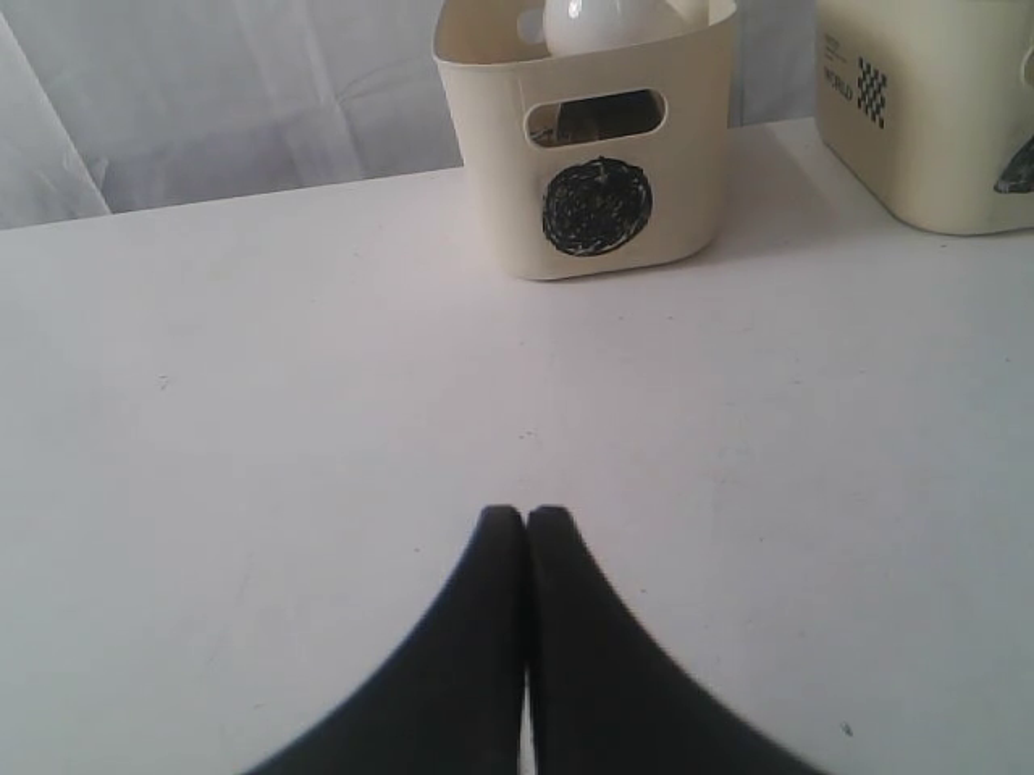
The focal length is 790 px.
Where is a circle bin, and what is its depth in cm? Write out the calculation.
Position in the image: (616, 189)
Edges: (459, 139), (726, 139)
Apparent size = 726 - 459 = 267 px
Real size: about 15.8 cm
Distance from the camera = focal length * real size / apparent size = 790 * 15.8 / 267 = 46.7 cm
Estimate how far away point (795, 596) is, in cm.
29.6
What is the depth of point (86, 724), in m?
0.291
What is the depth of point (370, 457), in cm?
39.7
